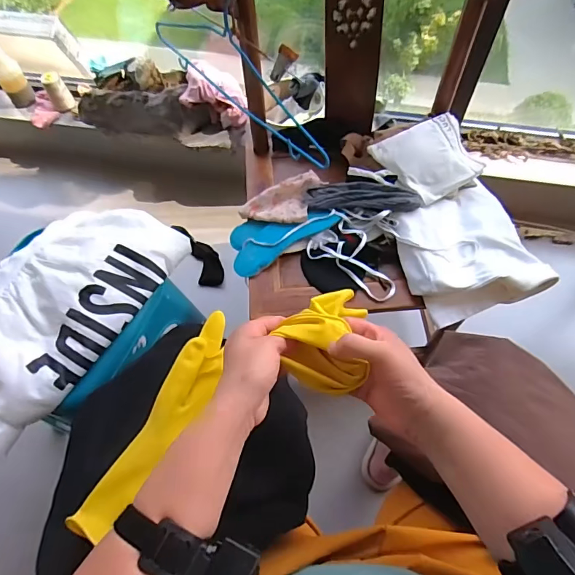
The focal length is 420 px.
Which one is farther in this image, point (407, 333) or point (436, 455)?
point (407, 333)

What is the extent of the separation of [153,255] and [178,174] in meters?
0.67

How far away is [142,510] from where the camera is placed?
0.33 m

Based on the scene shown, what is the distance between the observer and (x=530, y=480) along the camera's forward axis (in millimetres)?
327

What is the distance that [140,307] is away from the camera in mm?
684

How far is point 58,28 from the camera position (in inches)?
54.41

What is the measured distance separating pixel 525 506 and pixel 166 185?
1.26 meters

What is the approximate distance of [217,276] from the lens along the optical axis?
1222 millimetres

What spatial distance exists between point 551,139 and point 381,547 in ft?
3.96

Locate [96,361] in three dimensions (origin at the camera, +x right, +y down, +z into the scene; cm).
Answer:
(-29.0, 11.2, 64.2)

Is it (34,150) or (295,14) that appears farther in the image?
(34,150)

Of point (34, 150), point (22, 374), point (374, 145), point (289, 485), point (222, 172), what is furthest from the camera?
point (34, 150)

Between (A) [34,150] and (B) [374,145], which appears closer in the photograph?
(B) [374,145]

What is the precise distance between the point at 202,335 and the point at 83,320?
0.23m

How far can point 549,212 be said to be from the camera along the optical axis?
1.43 meters

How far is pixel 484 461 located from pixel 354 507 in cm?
68.7

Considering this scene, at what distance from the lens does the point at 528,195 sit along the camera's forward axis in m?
1.45

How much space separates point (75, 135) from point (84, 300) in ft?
2.91

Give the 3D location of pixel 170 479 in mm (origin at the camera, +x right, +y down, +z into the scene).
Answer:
(-95, 156, 344)

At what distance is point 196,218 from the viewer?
51.39 inches

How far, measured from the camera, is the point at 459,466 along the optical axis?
1.165ft

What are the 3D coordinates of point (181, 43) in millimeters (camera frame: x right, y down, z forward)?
(-318, -733, 1268)

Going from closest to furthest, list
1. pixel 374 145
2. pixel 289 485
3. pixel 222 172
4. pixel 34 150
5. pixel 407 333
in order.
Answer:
pixel 289 485, pixel 374 145, pixel 407 333, pixel 222 172, pixel 34 150
